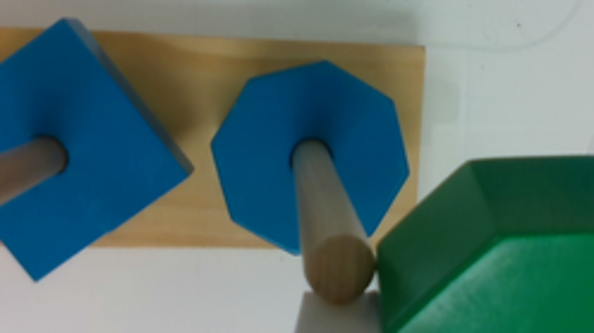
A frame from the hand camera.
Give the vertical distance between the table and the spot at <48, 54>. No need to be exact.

6 cm

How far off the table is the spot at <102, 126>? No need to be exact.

6 cm

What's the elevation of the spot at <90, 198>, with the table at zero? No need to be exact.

6 cm

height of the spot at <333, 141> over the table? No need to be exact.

5 cm

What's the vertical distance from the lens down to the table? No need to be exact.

32 cm

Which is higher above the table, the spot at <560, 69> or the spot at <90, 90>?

the spot at <90, 90>

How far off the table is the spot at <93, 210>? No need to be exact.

5 cm

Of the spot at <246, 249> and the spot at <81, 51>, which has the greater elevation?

the spot at <81, 51>

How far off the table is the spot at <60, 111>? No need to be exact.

6 cm

